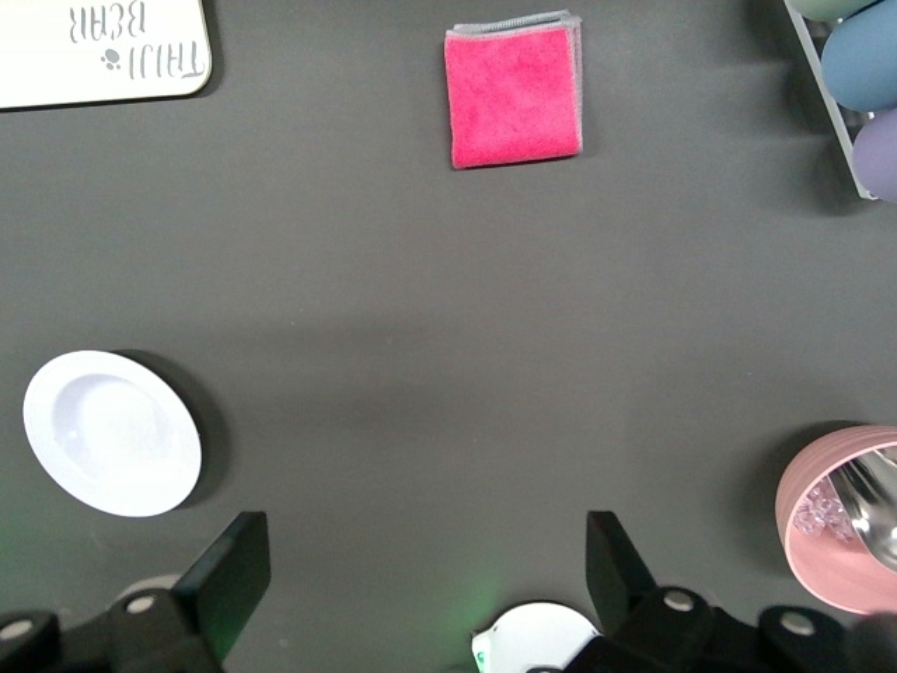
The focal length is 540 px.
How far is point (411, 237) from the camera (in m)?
0.553
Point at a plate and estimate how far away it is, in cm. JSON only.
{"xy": [110, 431], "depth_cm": 66.3}
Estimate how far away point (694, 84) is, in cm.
48.0
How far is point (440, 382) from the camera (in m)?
0.598
